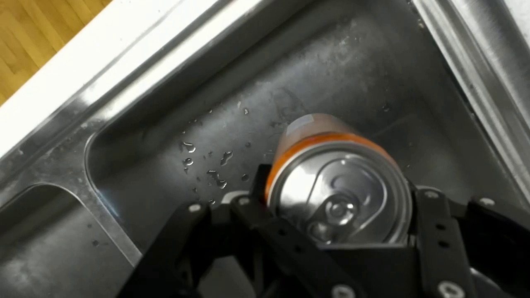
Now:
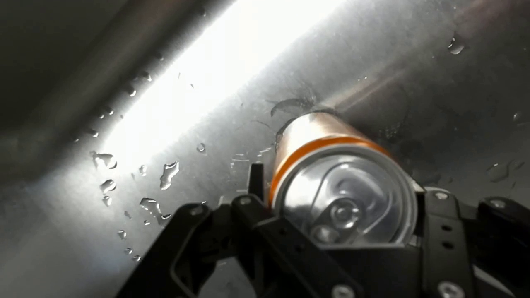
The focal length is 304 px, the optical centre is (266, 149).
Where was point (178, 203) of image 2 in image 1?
[231, 174]
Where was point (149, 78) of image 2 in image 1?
[221, 104]
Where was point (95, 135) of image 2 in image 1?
[183, 132]
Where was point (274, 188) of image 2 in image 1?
moved
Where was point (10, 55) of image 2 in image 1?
[165, 98]
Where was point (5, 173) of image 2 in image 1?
[139, 153]
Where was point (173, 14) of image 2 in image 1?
[241, 73]
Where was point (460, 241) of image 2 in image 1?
on the gripper
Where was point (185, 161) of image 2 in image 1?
[236, 151]
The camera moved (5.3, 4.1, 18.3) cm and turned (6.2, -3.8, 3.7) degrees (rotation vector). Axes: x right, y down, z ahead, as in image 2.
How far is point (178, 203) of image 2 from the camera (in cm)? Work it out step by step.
Same point in image 1: (231, 174)
Lens distortion: small
Corrected for the turn = (231, 174) rotated by (-6.2, 3.8, -3.7) degrees = (254, 209)
Disparity in x = 254 - 178 = 76 px
Pixels from centre = 254 - 266 = -12 px
Depth = (focal length × move right - pixels from centre × move ahead) / disparity = (304 × 5.3 - (-12) × 18.3) / 76 = (1611.2 - (-219.6)) / 76 = 1830.8 / 76 = 24.1 cm
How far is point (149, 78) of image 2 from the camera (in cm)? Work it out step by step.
Same point in image 1: (221, 104)
Lens distortion: small
Corrected for the turn = (221, 104) rotated by (-6.2, 3.8, -3.7) degrees = (240, 140)
Disparity in x = 240 - 149 = 91 px
Pixels from centre = 240 - 266 = -26 px
Depth = (focal length × move right - pixels from centre × move ahead) / disparity = (304 × 5.3 - (-26) × 18.3) / 91 = (1611.2 - (-475.8)) / 91 = 2087 / 91 = 22.9 cm
